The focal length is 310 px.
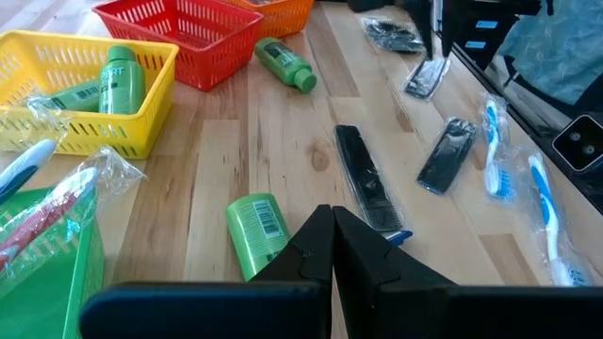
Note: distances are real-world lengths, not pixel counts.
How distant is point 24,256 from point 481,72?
515 millimetres

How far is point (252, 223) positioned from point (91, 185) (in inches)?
3.66

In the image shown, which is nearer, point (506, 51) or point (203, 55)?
point (203, 55)

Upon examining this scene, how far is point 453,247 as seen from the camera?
23.3 centimetres

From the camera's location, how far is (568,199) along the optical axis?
27.9 cm

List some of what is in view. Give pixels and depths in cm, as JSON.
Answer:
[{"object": "green bottle", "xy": [256, 231], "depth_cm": 20.0}]

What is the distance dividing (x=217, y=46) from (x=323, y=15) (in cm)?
28.2

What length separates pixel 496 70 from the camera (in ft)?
8.081

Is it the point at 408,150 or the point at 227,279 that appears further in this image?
the point at 408,150

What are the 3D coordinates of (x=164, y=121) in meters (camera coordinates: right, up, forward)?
(-0.136, 0.049, 0.297)

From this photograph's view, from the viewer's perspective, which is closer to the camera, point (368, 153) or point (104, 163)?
point (104, 163)

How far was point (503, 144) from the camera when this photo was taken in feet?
1.040

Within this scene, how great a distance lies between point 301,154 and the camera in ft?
0.939

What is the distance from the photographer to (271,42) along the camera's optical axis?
38.2 cm

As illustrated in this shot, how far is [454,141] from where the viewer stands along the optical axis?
31.9cm

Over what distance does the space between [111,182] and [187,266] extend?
74 millimetres

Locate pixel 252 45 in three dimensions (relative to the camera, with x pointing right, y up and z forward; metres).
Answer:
(-0.062, 0.155, 0.373)

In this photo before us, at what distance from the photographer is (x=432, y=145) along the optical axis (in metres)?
0.315
